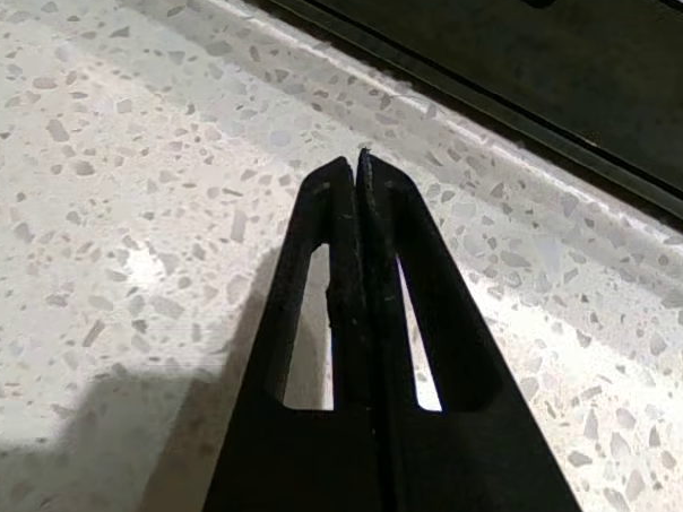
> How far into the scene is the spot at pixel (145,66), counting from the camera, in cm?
Roughly 17.9cm
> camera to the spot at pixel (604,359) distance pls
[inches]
Roughly 6.5in
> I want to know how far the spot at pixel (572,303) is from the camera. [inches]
Roughly 6.7in
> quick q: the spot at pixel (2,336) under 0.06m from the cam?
No
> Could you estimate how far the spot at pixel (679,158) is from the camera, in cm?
Roughly 16.5cm
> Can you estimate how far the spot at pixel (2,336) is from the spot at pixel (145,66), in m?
Roughly 0.074m
